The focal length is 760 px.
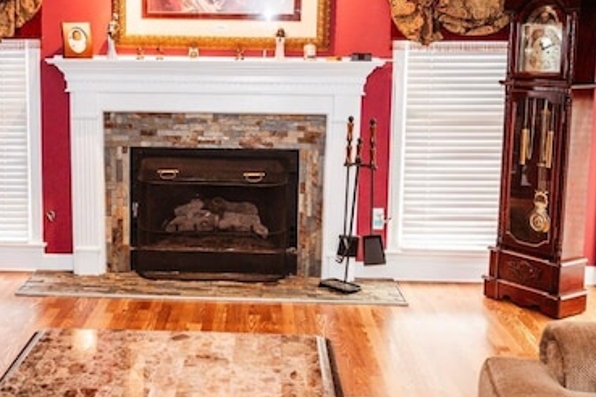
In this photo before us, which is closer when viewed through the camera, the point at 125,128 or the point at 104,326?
the point at 104,326

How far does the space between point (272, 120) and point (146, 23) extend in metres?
1.04

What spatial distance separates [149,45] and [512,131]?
2.33 meters

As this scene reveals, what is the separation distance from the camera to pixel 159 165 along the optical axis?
16.3 ft

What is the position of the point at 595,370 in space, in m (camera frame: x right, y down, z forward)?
(0.93, 0.54, 2.56)

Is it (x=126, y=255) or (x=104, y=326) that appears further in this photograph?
(x=126, y=255)

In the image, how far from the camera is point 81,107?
480cm

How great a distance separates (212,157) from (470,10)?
6.16 feet

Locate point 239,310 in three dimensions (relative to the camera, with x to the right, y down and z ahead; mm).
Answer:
(-348, 661, 4539)

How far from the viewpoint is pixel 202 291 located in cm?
482

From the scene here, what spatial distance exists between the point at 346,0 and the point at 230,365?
2960 mm

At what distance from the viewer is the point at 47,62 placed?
4800 mm

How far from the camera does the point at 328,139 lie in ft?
16.3

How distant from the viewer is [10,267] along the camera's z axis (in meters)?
5.12

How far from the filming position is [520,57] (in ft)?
15.3

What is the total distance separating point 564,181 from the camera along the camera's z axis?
181 inches

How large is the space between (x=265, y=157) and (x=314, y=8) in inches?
40.0

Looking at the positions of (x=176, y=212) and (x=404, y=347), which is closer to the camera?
(x=404, y=347)

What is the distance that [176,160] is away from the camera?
4.99 metres

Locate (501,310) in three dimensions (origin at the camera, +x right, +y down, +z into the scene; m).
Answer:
(1.21, 0.67, 4.78)

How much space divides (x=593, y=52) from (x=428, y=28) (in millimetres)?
951
